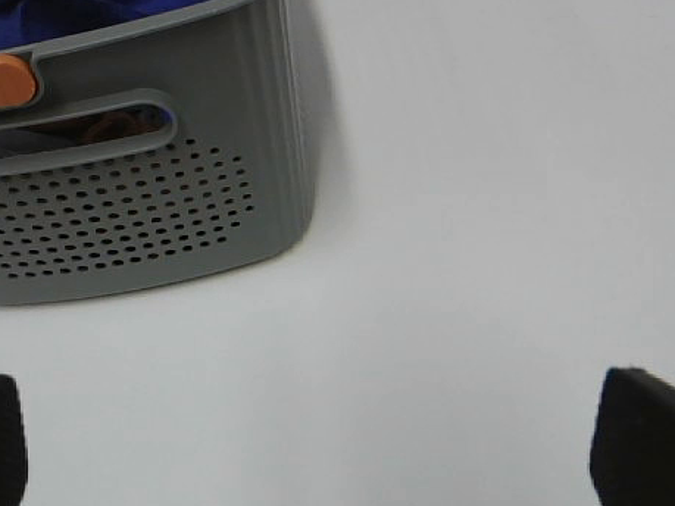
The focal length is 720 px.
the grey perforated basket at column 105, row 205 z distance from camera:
38 cm
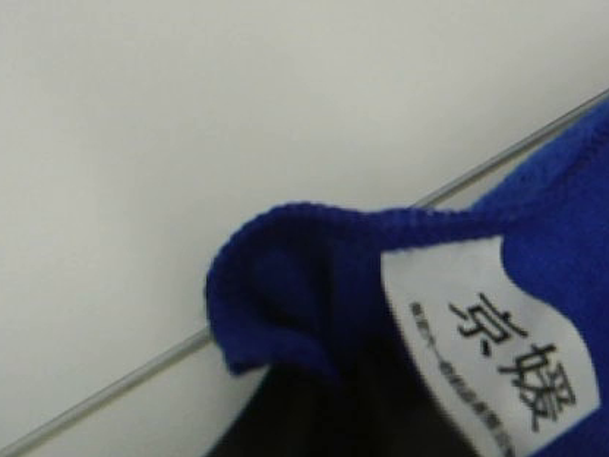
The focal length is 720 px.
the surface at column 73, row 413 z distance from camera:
18 cm
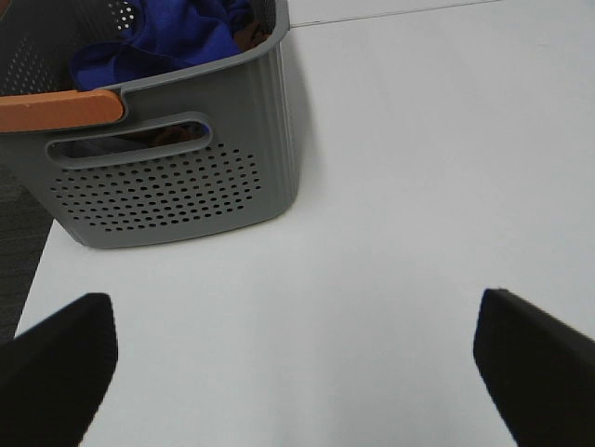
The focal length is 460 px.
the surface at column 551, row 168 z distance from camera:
47 cm
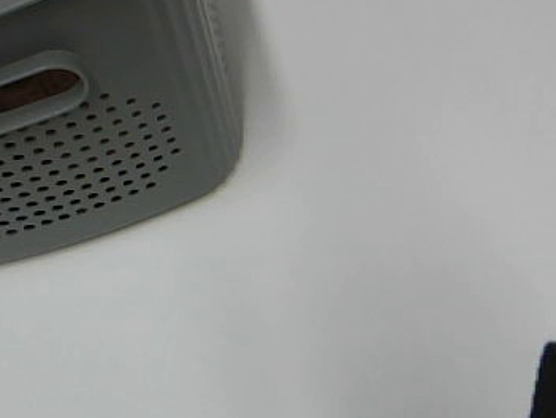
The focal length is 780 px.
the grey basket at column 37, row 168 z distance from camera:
39 cm
